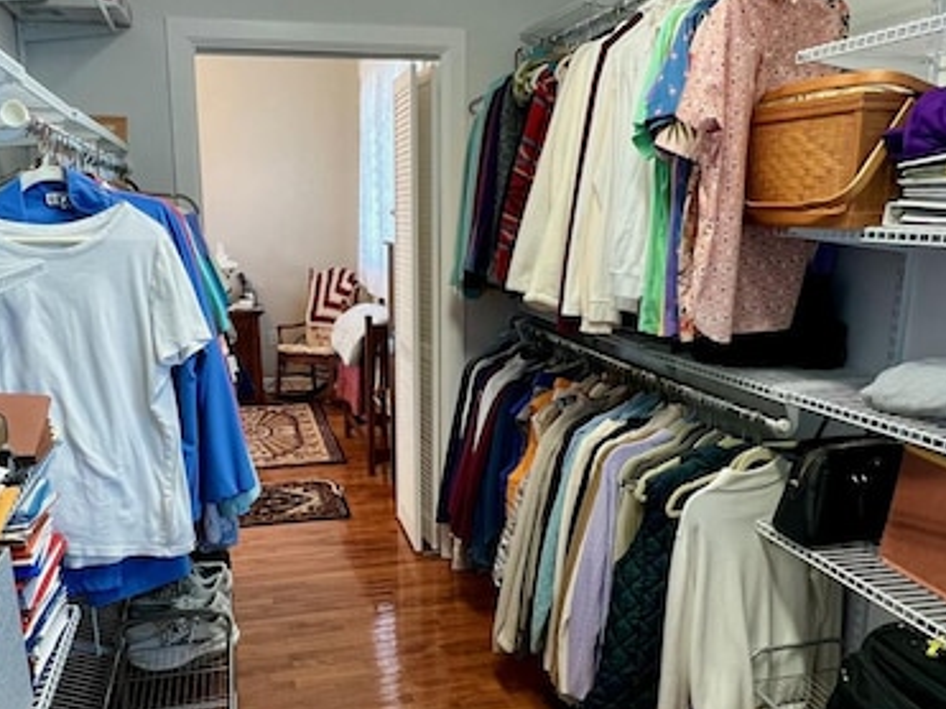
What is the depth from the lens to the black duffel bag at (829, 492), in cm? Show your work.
Edges: (782, 493), (893, 492)
Actual size across the view ≈ 22.9 cm
Size in the image = √((893 − 782)² + (493 − 492)²) = 111 px
Focal length ≈ 850 px
Distance = focal length × actual size / size in the image = 850 × 22.9 / 111 = 175.4 cm
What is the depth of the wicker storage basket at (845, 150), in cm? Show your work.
Edges: (747, 220), (925, 85)
Actual size across the view ≈ 41.3 cm
Size in the image = √((925 − 747)² + (220 − 85)²) = 223 px
Distance = focal length × actual size / size in the image = 850 × 41.3 / 223 = 157.4 cm
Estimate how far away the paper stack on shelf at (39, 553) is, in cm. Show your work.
Edges: (50, 453), (37, 682)
Actual size across the view ≈ 35.1 cm
Size in the image = √((50 − 37)² + (682 − 453)²) = 229 px
Distance = focal length × actual size / size in the image = 850 × 35.1 / 229 = 130.3 cm
